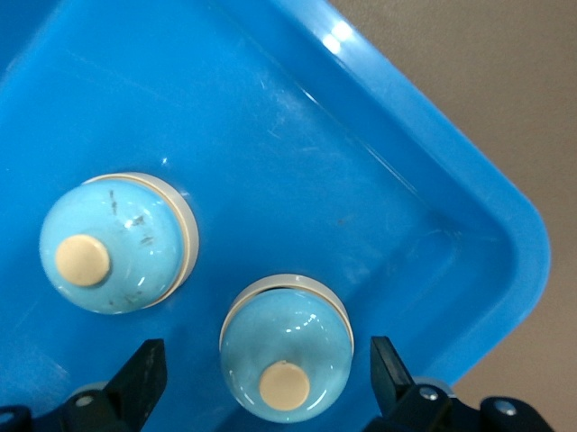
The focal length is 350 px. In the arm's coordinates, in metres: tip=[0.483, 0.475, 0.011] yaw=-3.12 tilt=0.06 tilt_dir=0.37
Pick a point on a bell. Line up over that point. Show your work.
Bell: pixel (287, 359)
Where the gripper would land: (267, 344)
Offset right in the picture ≈ 0.011 m
Offset up in the picture ≈ 0.004 m
Picture right, in the arm's axes = (cos(yaw), sin(yaw)) = (cos(-3.12), sin(-3.12)) = (-1.000, -0.022)
Picture up, in the arm's axes = (-sin(yaw), cos(yaw)) = (0.022, -1.000)
Move = offset right × picture right + offset up × picture up = 0.011 × (-1.000, -0.022) + 0.004 × (0.022, -1.000) = (-0.011, -0.004) m
New position = tip + move = (0.483, 0.475) + (-0.011, -0.004) = (0.472, 0.471) m
Length of the move = √((-0.011)² + (-0.004)²) = 0.012 m
Lined up to begin with (within 0.02 m)? 0.012 < 0.02, so yes
